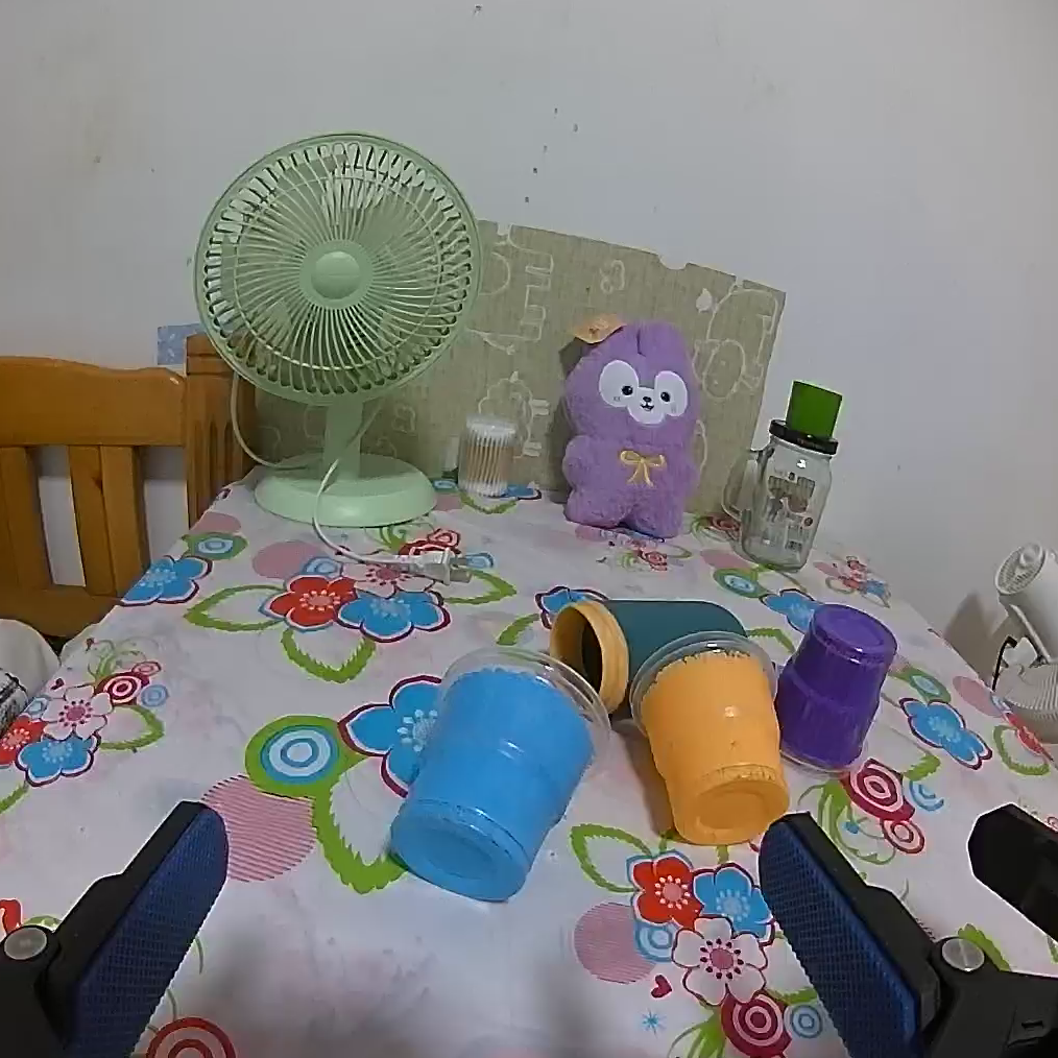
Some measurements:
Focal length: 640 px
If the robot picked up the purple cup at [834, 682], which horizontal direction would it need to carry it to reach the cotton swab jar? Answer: Left.
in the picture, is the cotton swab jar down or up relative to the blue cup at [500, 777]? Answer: Up.
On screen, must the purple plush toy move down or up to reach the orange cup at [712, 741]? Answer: Down.
